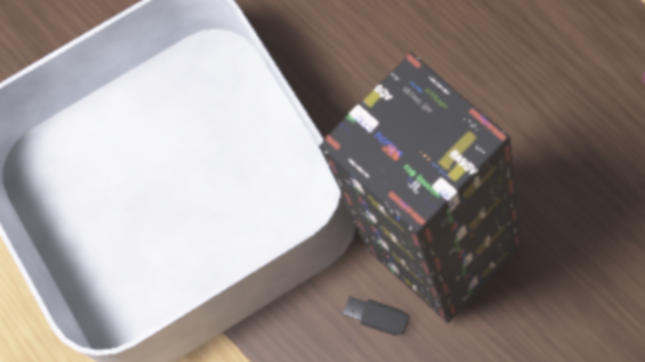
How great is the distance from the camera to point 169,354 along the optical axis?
3.121ft

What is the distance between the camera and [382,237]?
0.86 m

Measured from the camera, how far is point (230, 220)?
3.243 ft

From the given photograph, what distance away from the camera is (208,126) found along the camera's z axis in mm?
1010

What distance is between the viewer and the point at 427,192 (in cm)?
74.8

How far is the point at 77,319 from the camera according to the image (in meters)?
0.98

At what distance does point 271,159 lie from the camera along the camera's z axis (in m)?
1.00

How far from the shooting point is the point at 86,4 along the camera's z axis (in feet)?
3.45

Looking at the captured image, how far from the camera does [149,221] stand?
99.6 cm
